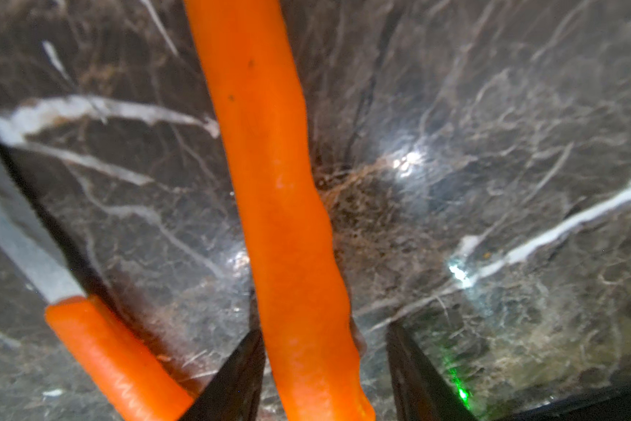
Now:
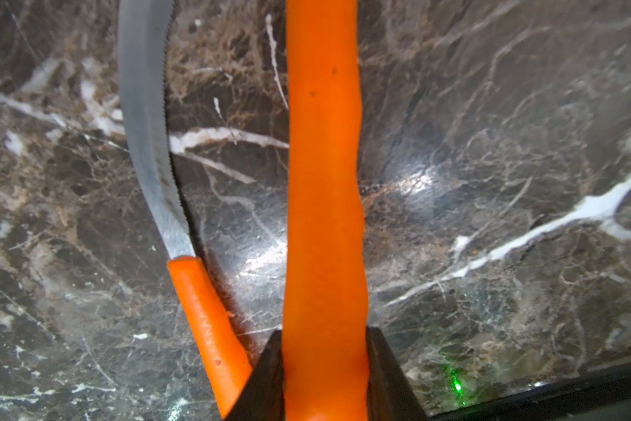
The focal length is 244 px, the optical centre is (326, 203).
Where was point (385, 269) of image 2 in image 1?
[364, 287]
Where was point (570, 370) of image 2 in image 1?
[600, 379]
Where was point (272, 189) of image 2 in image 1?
[182, 190]
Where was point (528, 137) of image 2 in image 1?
[572, 79]
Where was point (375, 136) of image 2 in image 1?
[330, 94]
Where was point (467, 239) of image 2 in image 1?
[477, 239]
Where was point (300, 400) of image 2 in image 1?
out of view
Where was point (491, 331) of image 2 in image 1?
[506, 347]
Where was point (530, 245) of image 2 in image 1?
[563, 240]
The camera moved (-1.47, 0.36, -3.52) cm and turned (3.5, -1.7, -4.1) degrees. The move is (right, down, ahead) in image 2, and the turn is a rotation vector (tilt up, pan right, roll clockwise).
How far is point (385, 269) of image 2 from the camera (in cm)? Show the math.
Match in image 1: (364, 287)
Lens distortion: small
With the camera's turn undone = (364, 287) rotated by (-3.5, 1.7, 4.1) degrees = (366, 307)
Parallax in y = 307 - 269 = 38 px
Pixels from centre = 307 - 203 = 104 px
Depth = (focal length × move down - pixels from centre × move ahead) / parallax = (244 × 0.36 - 104 × (-3.52)) / 38 = (87.84 - (-366.08)) / 38 = 453.92 / 38 = 11.9 cm
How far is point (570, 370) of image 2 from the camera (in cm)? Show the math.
Match in image 1: (600, 379)
Lens distortion: small, but non-square pixels can throw off triangulation
Depth ≈ 14.4 cm
